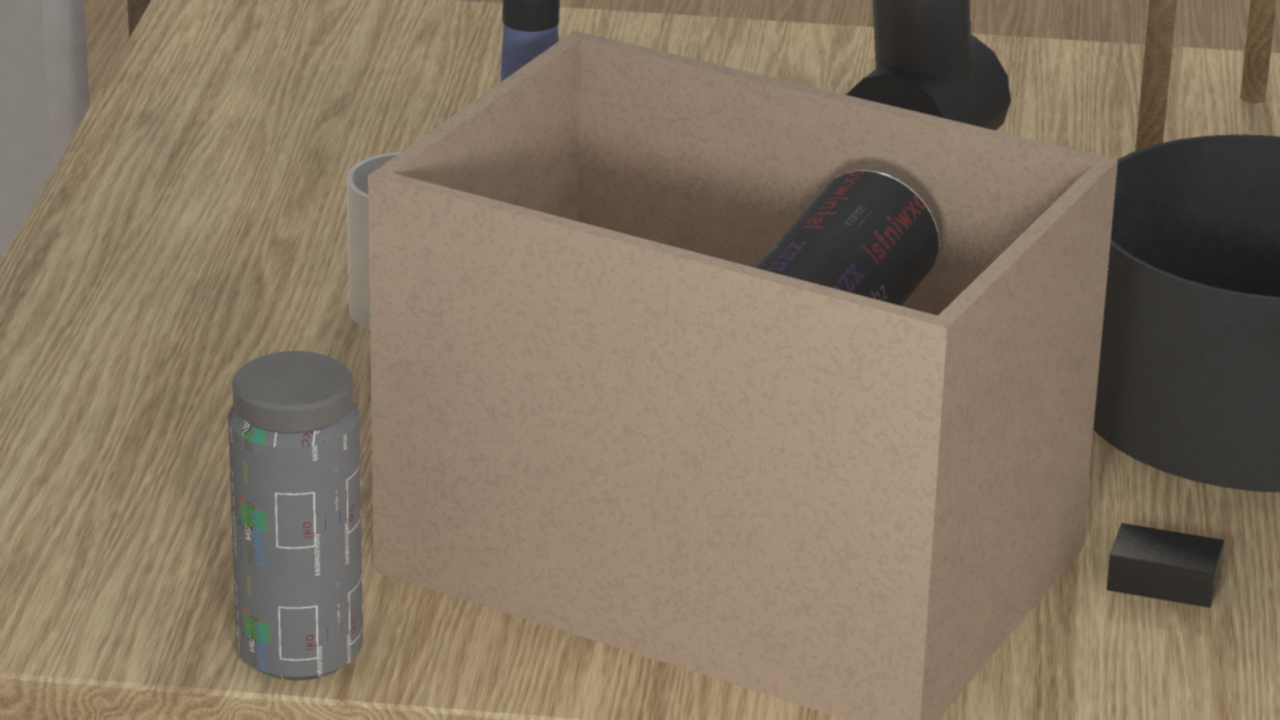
* **relative depth the point at (1163, 5) wrt the jar at (296, 515):** 0.48 m
* **nearer the camera, the block at (1165, 565) or the point at (1122, 116):** The block at (1165, 565)
* **the point at (469, 562) depth from viewpoint:** 1.85 m
* **point-to-point distance the block at (1165, 565)–the jar at (296, 515):** 0.44 m
* **the point at (775, 0) depth:** 4.47 m
* **distance between the point at (775, 0) and the point at (1122, 116):** 2.12 m
* **line length the point at (1228, 405) to the point at (856, 707):** 0.31 m
* **the point at (856, 707) distance from lens:** 1.77 m
